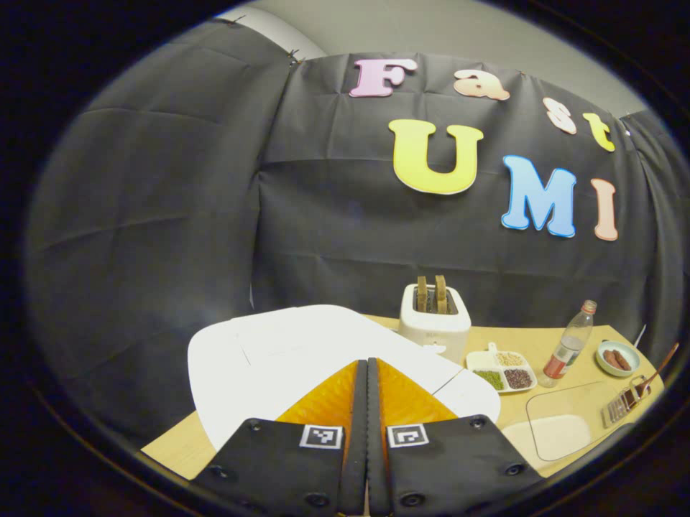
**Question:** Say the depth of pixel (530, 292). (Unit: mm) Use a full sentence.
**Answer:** From the viewpoint of this photo, pixel (530, 292) is 644 mm away.

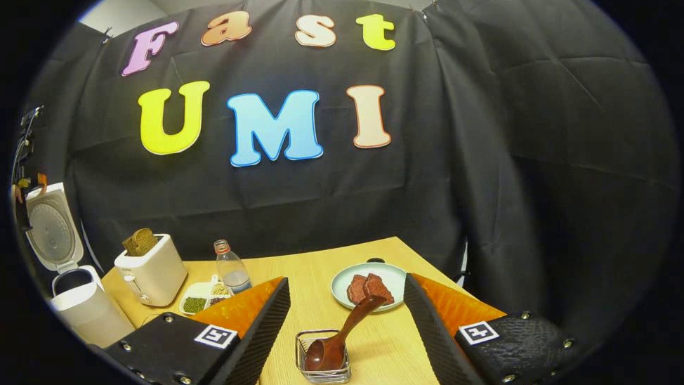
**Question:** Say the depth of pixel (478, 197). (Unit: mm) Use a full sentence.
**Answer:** From the viewpoint of this photo, pixel (478, 197) is 798 mm away.

